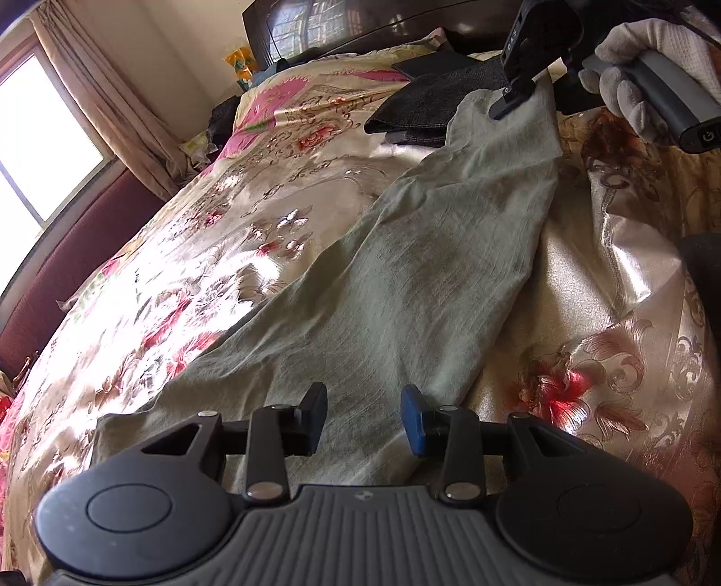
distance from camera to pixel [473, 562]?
Pixel [473, 562] is at a depth of 4.1 centimeters.
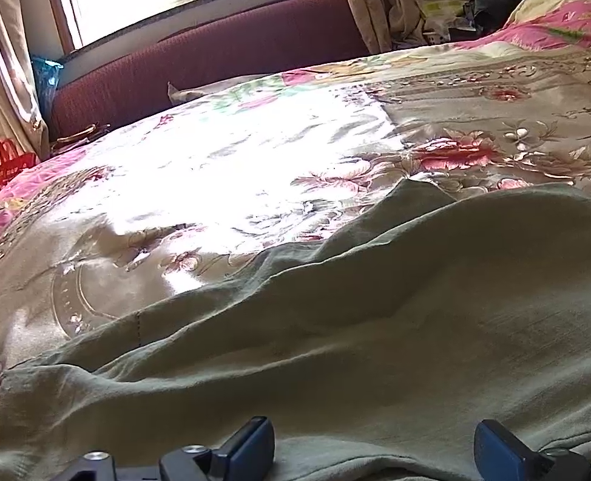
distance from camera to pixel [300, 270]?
Pixel [300, 270] is at a depth of 22.1 centimeters.
